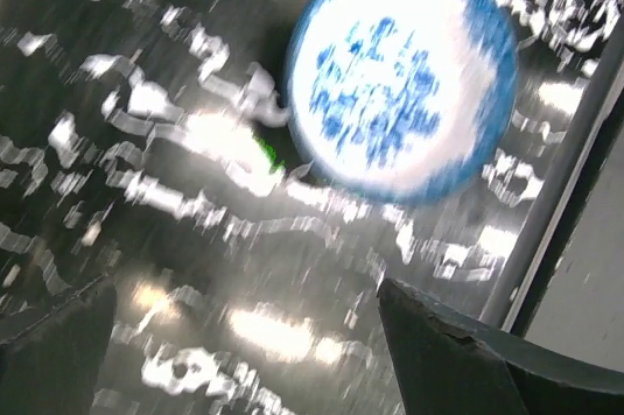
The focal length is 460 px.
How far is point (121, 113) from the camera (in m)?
0.245
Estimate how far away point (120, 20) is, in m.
0.237
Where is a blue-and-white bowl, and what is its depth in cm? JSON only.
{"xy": [401, 69], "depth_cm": 23.9}
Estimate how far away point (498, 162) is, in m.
0.292
